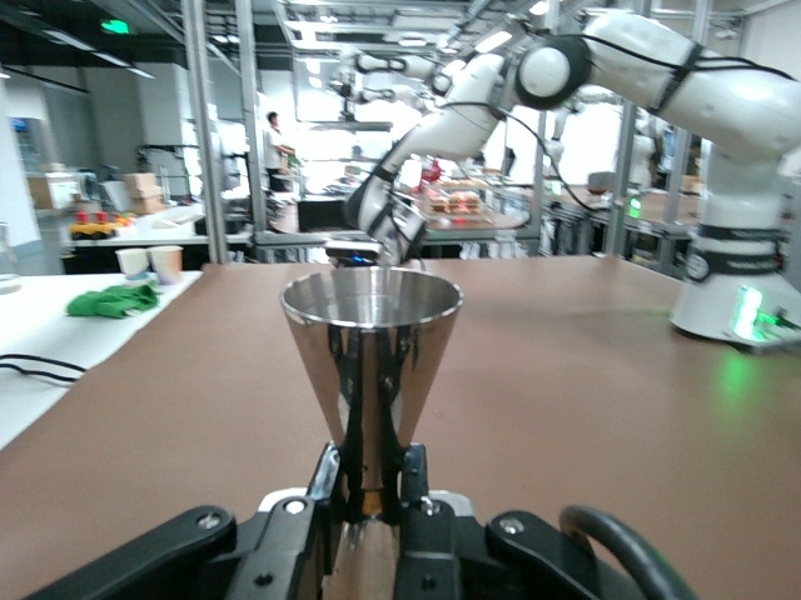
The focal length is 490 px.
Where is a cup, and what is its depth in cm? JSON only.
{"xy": [165, 256], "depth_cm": 118.4}
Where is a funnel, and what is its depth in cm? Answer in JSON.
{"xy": [371, 328], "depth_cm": 10.8}
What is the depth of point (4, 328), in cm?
89.6
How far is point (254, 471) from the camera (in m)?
0.47
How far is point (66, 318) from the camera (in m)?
0.95
